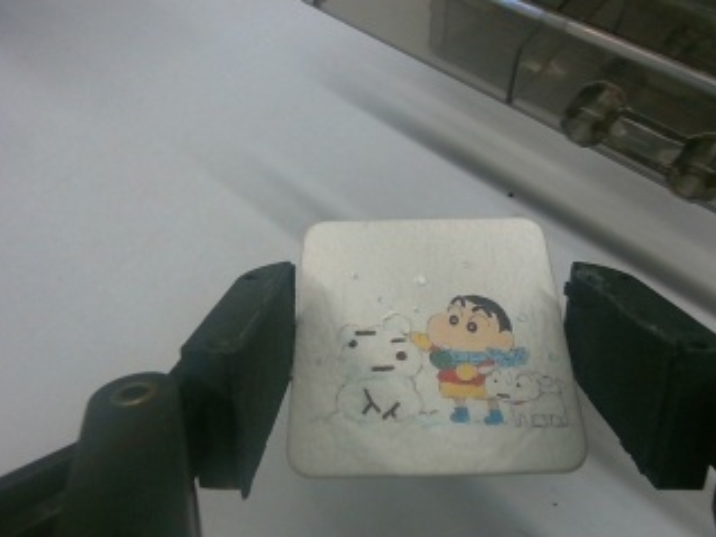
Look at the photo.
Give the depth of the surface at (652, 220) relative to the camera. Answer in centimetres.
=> 18.4
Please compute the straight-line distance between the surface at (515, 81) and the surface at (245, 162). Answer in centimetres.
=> 12.8
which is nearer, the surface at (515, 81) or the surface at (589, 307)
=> surface at (589, 307)
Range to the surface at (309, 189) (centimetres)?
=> 20.3
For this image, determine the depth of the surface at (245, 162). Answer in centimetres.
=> 21.4
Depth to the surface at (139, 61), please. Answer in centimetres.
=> 25.4
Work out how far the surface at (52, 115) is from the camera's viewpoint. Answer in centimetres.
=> 23.8
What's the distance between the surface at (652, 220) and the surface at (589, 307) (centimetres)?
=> 12.9
